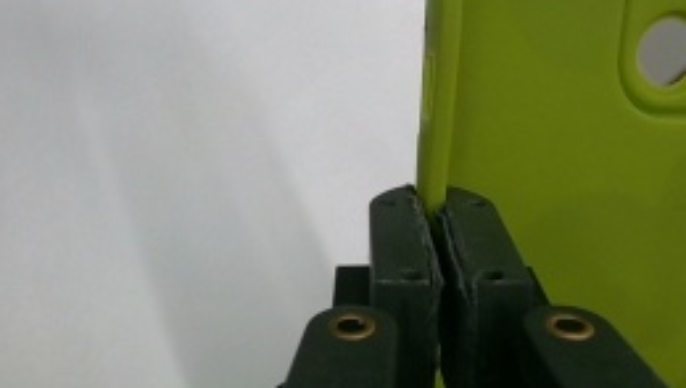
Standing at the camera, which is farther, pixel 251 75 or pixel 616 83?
pixel 251 75

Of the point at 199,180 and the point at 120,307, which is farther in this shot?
the point at 199,180

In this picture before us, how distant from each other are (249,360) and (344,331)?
175mm

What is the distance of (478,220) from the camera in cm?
8.7

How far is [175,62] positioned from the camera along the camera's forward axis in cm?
30.0

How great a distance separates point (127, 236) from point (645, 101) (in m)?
0.21

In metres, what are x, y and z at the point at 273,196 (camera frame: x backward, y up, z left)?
(-0.274, -0.001, 0.032)

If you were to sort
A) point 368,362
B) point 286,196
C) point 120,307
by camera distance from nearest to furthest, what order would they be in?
1. point 368,362
2. point 120,307
3. point 286,196

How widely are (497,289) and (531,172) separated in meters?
0.04

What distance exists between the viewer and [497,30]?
9.8 centimetres

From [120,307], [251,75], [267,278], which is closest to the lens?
[120,307]

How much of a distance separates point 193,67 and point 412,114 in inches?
4.78

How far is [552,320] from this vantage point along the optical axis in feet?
0.21

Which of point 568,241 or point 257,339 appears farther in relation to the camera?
point 257,339

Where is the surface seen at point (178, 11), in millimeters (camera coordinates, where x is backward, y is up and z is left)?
(-319, 99, 89)

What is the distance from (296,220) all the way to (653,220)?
18.2cm

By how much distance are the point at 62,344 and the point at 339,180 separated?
0.459 ft

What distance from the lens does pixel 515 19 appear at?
0.10m

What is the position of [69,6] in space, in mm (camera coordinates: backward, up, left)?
(-300, 95, 138)

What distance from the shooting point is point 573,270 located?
0.11m

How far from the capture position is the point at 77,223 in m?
0.24

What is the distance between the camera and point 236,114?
29.3 centimetres

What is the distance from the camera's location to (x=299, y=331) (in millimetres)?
243
